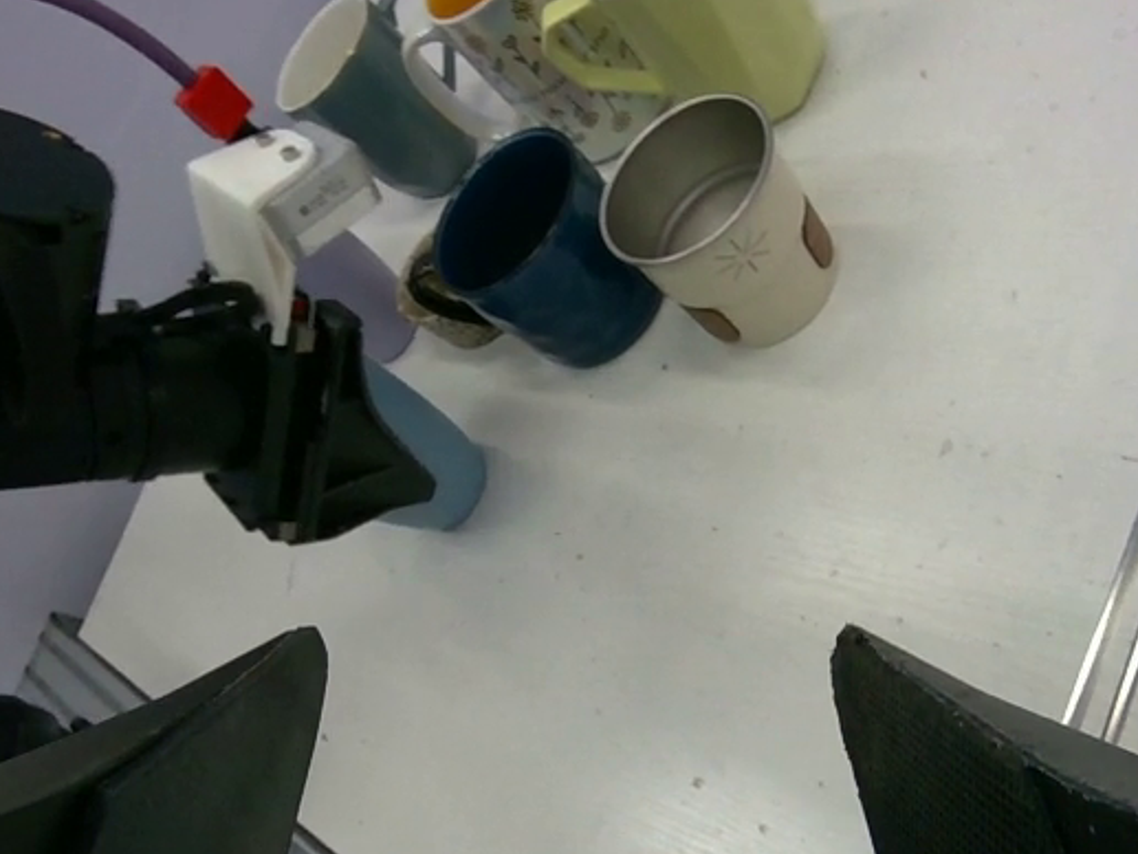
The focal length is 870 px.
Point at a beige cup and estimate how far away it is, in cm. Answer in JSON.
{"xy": [707, 210], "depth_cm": 39.1}
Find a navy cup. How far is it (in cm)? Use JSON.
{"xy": [531, 181], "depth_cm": 43.2}
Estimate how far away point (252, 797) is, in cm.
11.6
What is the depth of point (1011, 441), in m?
0.31
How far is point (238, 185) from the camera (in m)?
0.28
